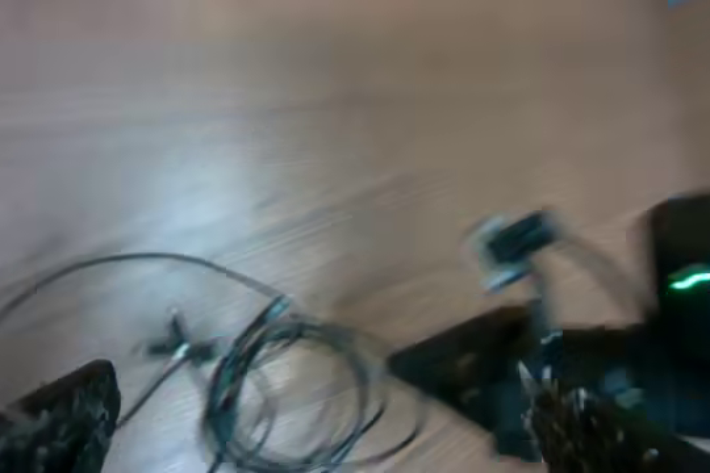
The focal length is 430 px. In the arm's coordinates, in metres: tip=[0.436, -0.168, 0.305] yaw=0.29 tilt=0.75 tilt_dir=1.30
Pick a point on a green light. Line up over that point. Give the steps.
Green light: at (693, 279)
Spot straight below the gripper: (171, 324)
Error right in the image ≈ 0.177 m
Error up in the image ≈ 0.031 m
Image right, in the arm's axes = (cos(yaw), sin(yaw)) = (cos(0.29), sin(0.29)) = (0.958, 0.286)
Image up, in the arm's axes = (-sin(yaw), cos(yaw)) = (-0.286, 0.958)
Move = error right × image right + error up × image up = 0.177 × (0.958, 0.286) + 0.031 × (-0.286, 0.958) = (0.161, 0.080) m
Target = tip + move = (0.436, -0.168) + (0.161, 0.080) = (0.597, -0.088) m
Distance to move = √(0.161² + 0.080²) = 0.180 m
Lined up to begin with (within 0.02 m)? 0.180 ≥ 0.02, so no
